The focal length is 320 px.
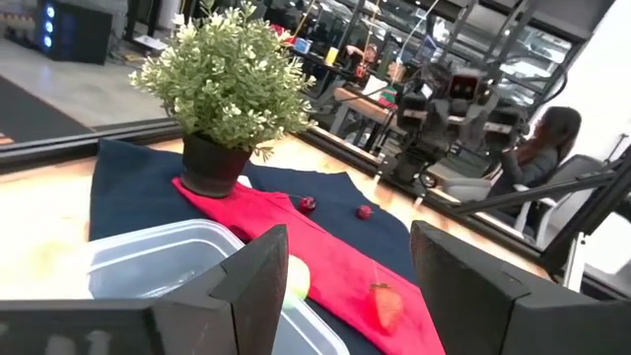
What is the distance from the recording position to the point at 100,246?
220 millimetres

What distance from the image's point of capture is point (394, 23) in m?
3.99

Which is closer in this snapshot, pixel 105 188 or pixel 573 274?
pixel 105 188

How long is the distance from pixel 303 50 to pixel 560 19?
3192 millimetres

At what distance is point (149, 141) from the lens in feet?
1.51

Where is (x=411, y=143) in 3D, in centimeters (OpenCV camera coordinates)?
(20.1, -8.1, 69.2)

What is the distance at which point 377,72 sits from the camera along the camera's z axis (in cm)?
234.4

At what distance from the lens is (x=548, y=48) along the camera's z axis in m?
3.97

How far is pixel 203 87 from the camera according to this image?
294 mm

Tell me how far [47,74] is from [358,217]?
304.1cm

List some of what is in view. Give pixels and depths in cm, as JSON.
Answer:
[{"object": "box", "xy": [148, 258], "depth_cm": 25.1}]

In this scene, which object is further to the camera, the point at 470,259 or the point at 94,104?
the point at 94,104

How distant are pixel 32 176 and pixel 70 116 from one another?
7.401 feet

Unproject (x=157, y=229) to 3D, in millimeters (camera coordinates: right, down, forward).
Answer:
(-126, 38, 247)

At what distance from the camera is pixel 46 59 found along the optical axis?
8.760 feet

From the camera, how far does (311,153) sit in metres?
0.71

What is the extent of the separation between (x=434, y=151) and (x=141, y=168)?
1.819ft

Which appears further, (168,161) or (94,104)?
(94,104)
